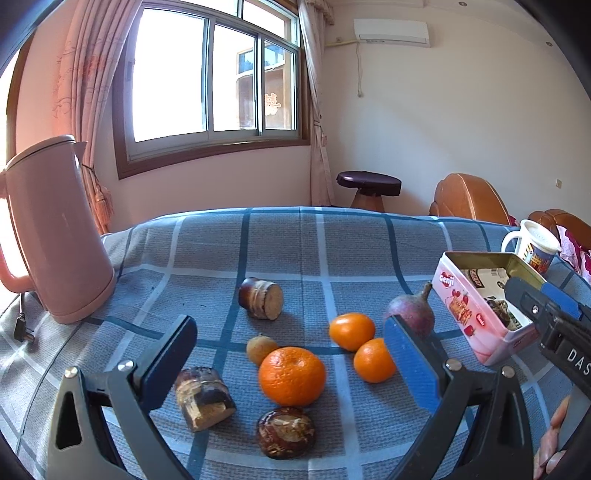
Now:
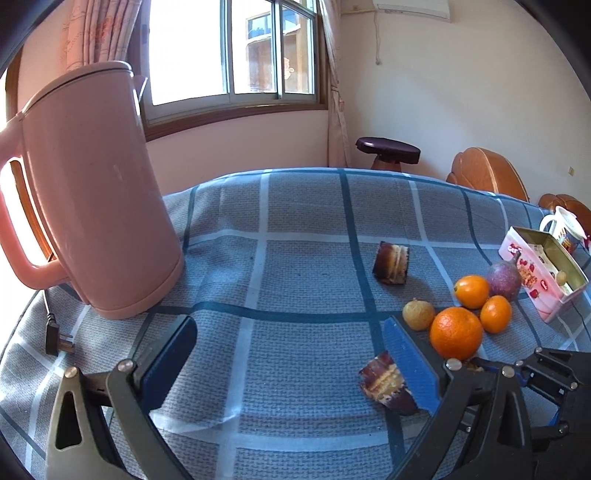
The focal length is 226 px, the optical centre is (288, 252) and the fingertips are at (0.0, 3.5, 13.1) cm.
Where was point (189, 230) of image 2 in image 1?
[123, 262]
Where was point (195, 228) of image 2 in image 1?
[127, 261]
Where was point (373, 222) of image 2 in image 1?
[266, 258]
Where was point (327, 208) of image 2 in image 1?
[224, 246]
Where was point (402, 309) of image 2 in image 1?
[248, 343]
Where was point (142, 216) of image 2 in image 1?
[80, 250]
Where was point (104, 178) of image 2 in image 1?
[55, 224]
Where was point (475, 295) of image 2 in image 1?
[350, 335]
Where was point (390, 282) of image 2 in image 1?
[256, 317]
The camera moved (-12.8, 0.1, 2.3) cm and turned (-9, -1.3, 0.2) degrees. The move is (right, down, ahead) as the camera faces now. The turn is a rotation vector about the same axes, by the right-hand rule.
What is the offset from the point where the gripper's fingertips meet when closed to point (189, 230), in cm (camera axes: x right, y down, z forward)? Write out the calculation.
Match in image 1: (123, 262)
Lens distortion: too large to triangulate
Depth by eye ≈ 27.2 cm
Right of the camera ≈ -12.8 cm
Down from the camera ≈ -2.9 cm
From the fingertips = (right, down, depth) - fingertips = (-12.8, -2.9, 27.2) - (0.0, 3.5, 13.1) = (-12.8, -6.4, 14.1) cm
Would closing now pinch that exact spot? no
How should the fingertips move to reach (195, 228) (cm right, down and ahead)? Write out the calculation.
Match in image 1: (127, 261)
Lens distortion: too large to triangulate
Depth by eye ≈ 27.0 cm
Right of the camera ≈ -11.8 cm
Down from the camera ≈ -3.1 cm
From the fingertips = (right, down, depth) - fingertips = (-11.8, -3.1, 27.0) - (0.0, 3.5, 13.1) = (-11.8, -6.6, 13.9) cm
Would closing now pinch that exact spot? no
